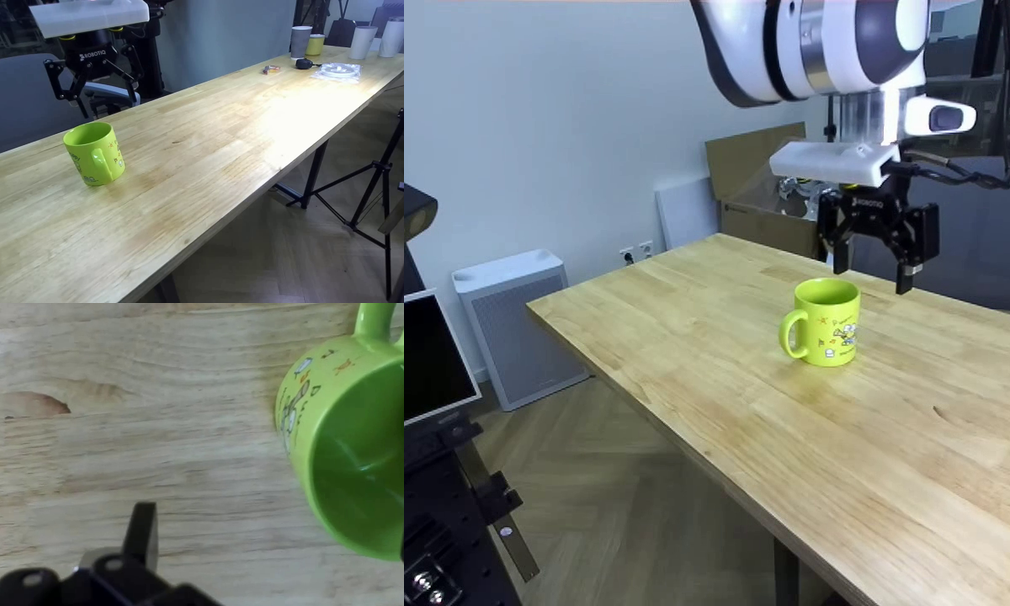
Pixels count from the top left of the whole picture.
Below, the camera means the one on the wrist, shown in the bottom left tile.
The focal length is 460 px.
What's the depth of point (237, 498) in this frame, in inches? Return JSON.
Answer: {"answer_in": 11.4}
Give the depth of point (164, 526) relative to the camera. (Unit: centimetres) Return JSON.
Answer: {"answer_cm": 29.6}
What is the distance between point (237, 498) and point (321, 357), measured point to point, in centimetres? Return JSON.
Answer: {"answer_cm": 10.6}
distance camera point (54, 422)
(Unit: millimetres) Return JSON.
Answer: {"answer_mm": 276}
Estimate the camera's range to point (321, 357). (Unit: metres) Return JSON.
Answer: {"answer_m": 0.222}
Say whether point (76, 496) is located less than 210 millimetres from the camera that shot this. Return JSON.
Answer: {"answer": false}
